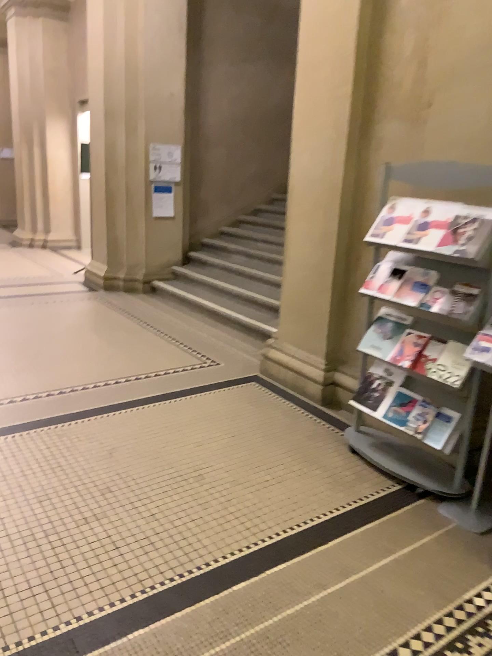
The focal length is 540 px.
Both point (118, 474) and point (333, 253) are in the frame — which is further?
point (333, 253)

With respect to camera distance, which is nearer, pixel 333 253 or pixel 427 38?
pixel 427 38

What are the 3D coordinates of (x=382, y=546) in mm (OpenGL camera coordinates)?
(584, -960, -2322)

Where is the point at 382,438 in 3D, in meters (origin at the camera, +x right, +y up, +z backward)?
(0.78, -0.67, -3.10)

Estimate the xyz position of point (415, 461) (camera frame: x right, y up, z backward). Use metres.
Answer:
(0.91, -0.75, -2.91)

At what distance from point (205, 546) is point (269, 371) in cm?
203

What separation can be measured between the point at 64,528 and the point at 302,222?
2460 mm

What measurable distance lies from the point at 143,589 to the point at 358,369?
6.23 feet

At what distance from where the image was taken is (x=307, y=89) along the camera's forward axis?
11.8 ft

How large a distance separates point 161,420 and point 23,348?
173 cm

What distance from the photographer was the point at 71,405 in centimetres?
353

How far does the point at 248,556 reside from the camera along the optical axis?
2.21 meters

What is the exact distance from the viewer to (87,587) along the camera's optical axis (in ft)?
6.57

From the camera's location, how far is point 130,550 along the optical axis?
220 cm

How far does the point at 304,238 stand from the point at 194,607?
2.53m

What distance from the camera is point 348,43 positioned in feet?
10.8

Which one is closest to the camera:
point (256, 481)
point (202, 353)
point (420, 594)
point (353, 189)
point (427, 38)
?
point (420, 594)

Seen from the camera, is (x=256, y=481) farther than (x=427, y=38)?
No

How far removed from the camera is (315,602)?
1.99 m

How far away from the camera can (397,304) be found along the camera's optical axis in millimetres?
2854

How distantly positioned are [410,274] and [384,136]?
96 centimetres

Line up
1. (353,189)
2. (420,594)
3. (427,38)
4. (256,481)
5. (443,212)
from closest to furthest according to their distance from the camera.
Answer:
1. (420,594)
2. (443,212)
3. (256,481)
4. (427,38)
5. (353,189)

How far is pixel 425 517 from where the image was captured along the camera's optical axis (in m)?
2.52
